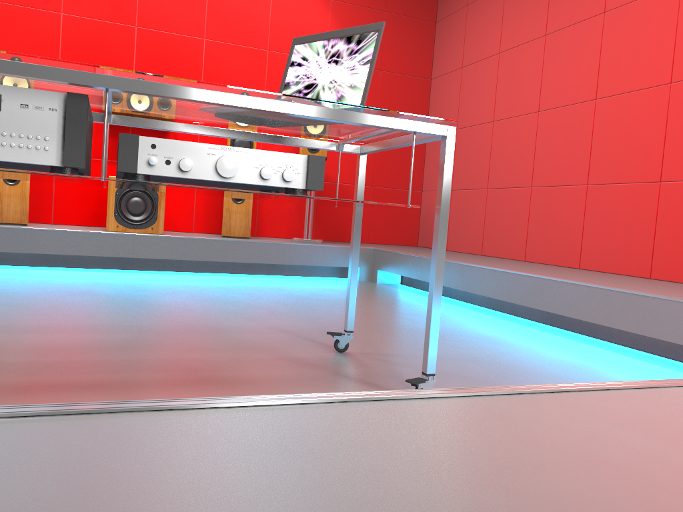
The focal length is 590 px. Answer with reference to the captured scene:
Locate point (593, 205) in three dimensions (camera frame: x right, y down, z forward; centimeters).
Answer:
(147, -30, 344)

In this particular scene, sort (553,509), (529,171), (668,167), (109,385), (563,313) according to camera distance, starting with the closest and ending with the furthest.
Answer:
1. (553,509)
2. (109,385)
3. (563,313)
4. (668,167)
5. (529,171)

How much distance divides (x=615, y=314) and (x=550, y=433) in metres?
1.92

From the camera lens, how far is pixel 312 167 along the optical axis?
4.34ft

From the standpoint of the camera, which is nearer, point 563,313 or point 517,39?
point 563,313

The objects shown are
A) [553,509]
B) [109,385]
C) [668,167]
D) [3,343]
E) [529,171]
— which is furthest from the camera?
[529,171]

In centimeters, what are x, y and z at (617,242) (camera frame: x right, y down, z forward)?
(152, -8, 327)

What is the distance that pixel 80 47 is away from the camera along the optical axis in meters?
4.25

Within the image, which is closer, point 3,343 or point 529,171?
point 3,343

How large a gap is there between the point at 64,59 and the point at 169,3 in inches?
34.4

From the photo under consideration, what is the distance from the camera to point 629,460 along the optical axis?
0.49 meters

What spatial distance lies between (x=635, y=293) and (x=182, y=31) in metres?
3.75

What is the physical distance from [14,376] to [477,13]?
4.33 metres

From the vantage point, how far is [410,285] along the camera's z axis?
13.8 ft

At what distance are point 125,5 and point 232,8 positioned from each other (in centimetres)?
79

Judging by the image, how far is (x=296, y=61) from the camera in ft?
5.80

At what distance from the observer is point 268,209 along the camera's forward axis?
4850 mm

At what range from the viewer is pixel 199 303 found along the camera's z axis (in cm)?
274

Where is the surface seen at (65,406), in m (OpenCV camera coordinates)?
(-0.24, 0.13, 0.51)

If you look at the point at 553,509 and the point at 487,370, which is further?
the point at 487,370

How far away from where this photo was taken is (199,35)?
454 centimetres

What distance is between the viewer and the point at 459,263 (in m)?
3.27

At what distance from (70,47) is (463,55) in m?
3.00
